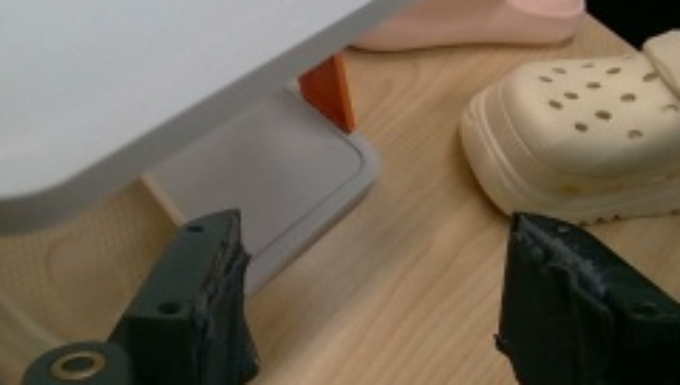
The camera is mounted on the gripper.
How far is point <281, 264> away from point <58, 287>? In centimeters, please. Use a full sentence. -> A straight line from point <281, 264> to point <58, 287> would be 11 centimeters long.
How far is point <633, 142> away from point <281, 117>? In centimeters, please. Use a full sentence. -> A straight line from point <633, 142> to point <281, 117> would be 20 centimeters long.
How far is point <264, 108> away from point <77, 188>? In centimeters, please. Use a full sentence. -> A straight line from point <264, 108> to point <77, 188> would be 25 centimeters long.
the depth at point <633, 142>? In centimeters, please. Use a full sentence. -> From the viewpoint of this photo, point <633, 142> is 36 centimeters away.
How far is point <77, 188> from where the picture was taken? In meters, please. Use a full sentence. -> Point <77, 188> lies at roughly 0.11 meters from the camera.
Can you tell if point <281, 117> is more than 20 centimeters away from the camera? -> Yes.
